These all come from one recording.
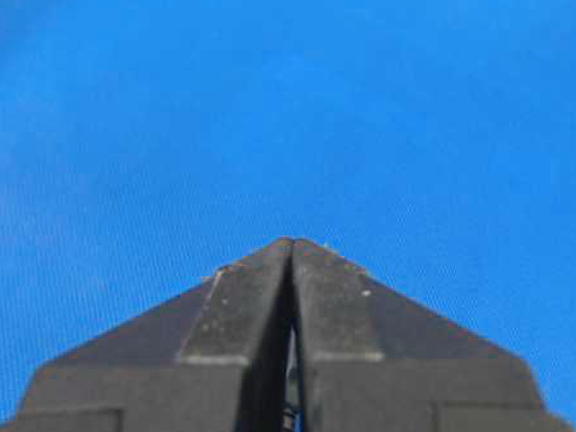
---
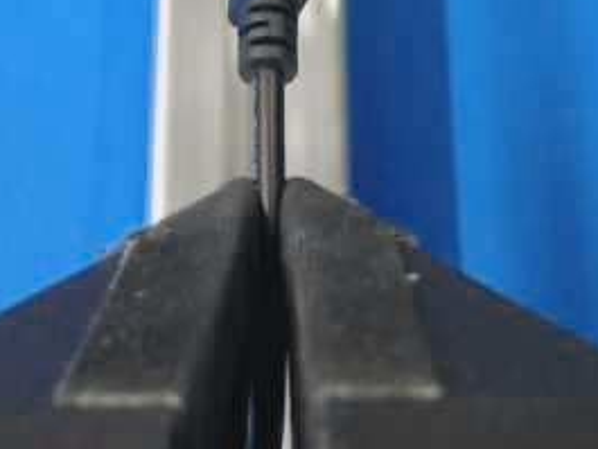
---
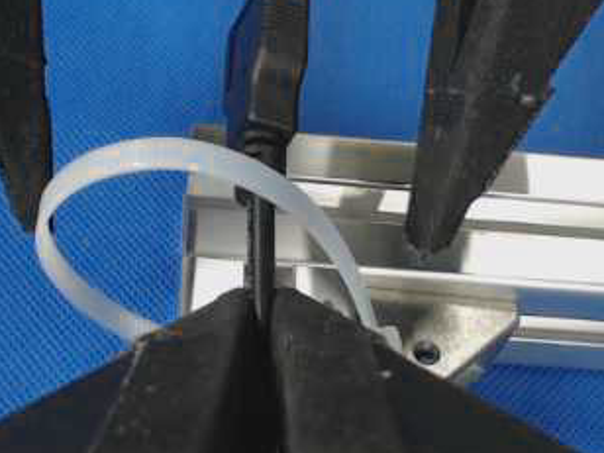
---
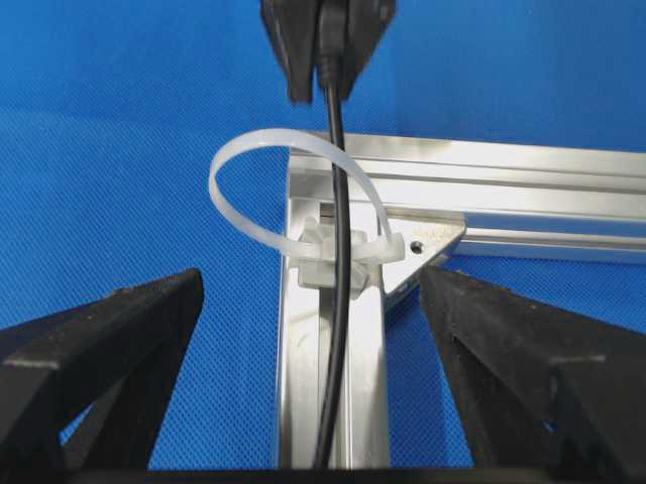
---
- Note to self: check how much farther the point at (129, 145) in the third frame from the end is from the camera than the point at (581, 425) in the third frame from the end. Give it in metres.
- Roughly 0.160 m farther from the camera.
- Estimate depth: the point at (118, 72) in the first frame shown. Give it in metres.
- The camera is 0.324 m from the point at (118, 72) in the first frame shown.
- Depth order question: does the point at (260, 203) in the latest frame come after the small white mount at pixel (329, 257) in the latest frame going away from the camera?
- yes
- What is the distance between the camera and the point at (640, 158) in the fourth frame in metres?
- 0.223 m from the camera.
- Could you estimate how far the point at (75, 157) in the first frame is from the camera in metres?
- Looks like 0.295 m.
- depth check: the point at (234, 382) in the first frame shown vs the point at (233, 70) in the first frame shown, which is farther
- I think the point at (233, 70) in the first frame shown.
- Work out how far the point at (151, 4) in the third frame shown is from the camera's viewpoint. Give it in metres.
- About 0.278 m from the camera.
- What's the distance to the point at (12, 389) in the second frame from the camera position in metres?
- Roughly 0.093 m.
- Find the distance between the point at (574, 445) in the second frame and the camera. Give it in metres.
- Depth: 0.083 m.
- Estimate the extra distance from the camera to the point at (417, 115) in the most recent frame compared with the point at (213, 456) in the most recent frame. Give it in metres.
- Approximately 0.076 m.
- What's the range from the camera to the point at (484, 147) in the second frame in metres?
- Somewhere near 0.251 m.
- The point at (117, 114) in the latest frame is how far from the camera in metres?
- I'd estimate 0.248 m.
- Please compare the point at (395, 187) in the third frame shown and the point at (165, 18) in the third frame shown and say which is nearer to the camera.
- Closer: the point at (395, 187) in the third frame shown
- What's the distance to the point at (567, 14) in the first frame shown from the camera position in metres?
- It's roughly 0.408 m from the lens.
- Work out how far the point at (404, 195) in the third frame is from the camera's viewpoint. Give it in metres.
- 0.222 m or so.
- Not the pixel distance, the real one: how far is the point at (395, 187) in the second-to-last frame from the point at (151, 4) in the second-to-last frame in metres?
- Straight line: 0.085 m.
